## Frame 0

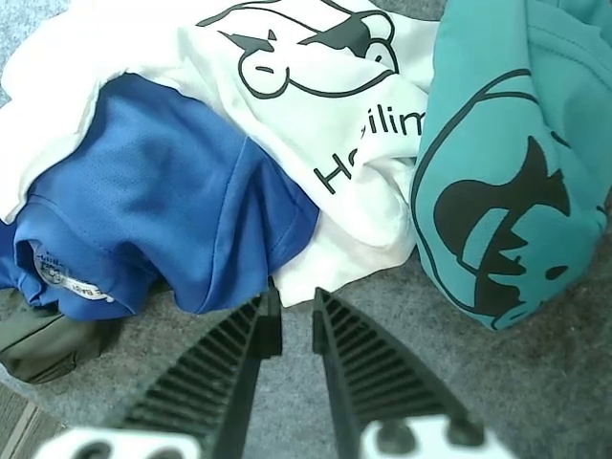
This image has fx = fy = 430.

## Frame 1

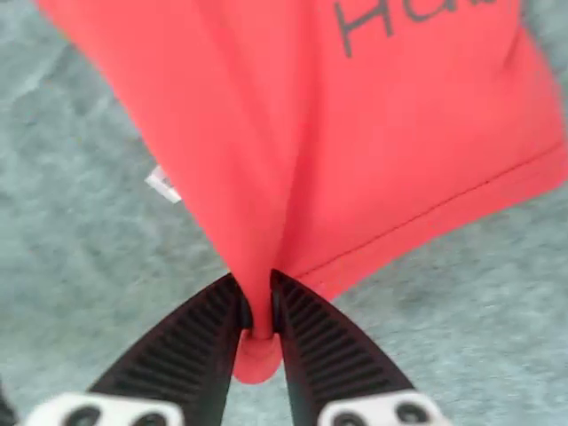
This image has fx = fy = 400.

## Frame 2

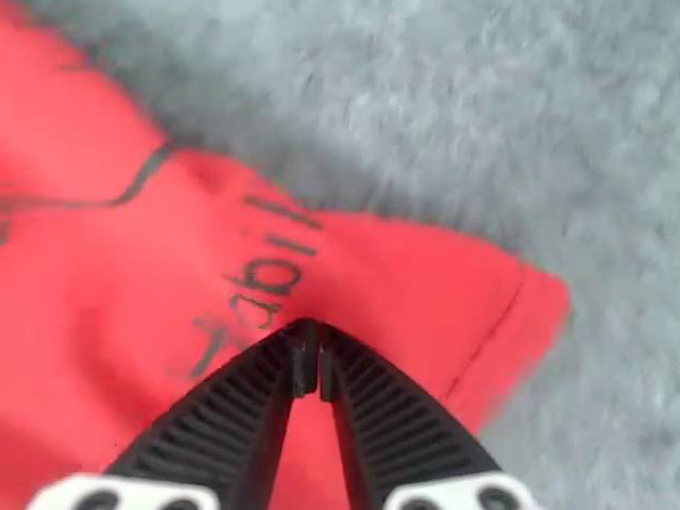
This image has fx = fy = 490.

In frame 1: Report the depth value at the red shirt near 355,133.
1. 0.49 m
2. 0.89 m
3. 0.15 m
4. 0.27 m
3. 0.15 m
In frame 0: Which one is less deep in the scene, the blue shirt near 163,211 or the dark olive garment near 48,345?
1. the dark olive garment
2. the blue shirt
2. the blue shirt
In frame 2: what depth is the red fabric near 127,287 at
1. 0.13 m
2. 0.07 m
1. 0.13 m
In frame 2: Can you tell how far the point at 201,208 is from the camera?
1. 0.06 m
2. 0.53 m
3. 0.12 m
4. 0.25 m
3. 0.12 m
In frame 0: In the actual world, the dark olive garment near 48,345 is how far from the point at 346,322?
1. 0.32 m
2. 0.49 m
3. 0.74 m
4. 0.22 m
4. 0.22 m
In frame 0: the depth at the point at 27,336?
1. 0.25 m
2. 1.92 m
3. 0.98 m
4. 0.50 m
1. 0.25 m
